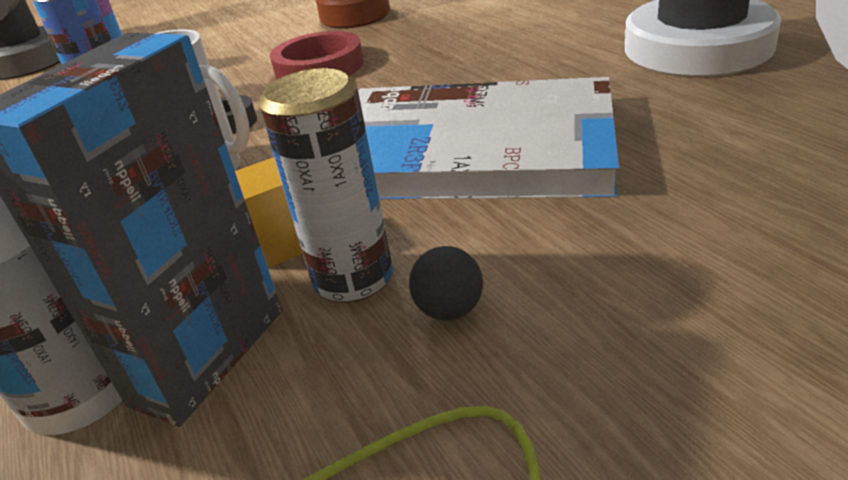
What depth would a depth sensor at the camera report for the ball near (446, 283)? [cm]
35.9
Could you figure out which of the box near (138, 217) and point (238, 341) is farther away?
point (238, 341)
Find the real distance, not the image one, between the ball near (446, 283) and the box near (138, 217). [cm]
15.7
